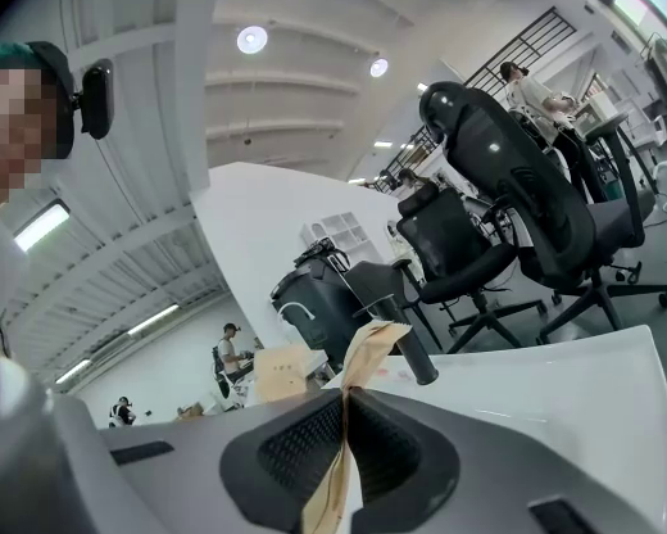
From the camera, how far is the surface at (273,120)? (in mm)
roughly 4721 mm
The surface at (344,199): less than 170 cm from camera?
nope
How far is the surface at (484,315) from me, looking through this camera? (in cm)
roughly 86 cm
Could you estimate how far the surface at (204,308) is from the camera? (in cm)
roughly 410 cm
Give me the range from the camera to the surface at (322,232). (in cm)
roughly 295 cm
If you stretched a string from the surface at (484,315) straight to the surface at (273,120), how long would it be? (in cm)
roughly 631 cm
